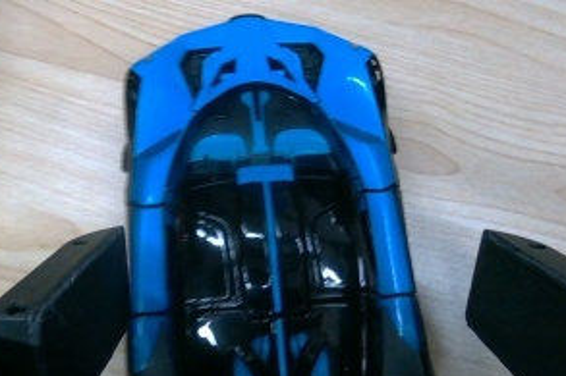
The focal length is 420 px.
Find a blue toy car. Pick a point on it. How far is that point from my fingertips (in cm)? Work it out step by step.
Where the fingertips would meet: pixel (289, 255), depth ≈ 11.2 cm
Blue toy car: pixel (281, 365), depth ≈ 7.2 cm
Forward = object depth − fingertip depth = 7.2 − 11.2 = -4.0 cm
Right of the fingertips ≈ -0.5 cm
Down from the fingertips ≈ 1.7 cm
Straight-line distance = √(forward² + right² + down²) = √((-4.0)² + (-0.5)² + 1.7²) = 4.4 cm
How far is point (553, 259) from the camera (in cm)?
7.4
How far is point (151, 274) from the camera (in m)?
0.08
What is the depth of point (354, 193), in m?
0.10
